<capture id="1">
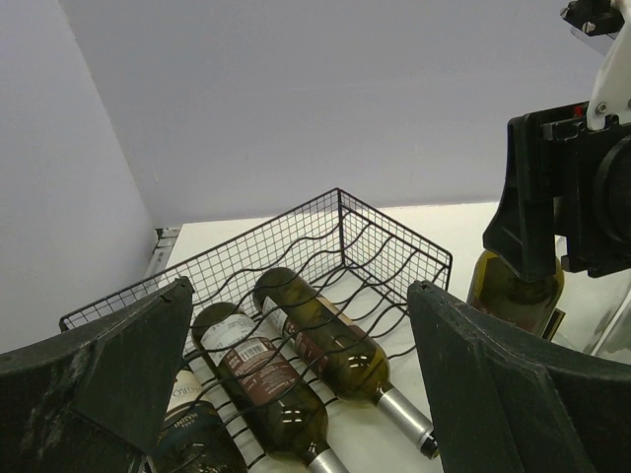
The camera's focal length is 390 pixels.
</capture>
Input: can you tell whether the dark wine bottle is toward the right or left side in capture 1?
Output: right
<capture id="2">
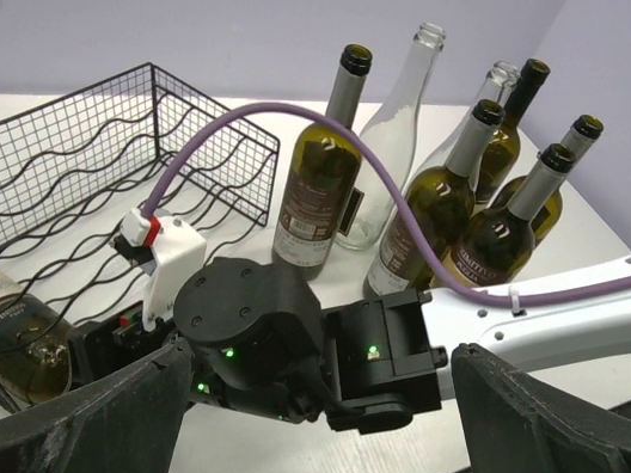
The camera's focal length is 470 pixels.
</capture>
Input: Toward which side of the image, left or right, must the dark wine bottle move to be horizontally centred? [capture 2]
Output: right
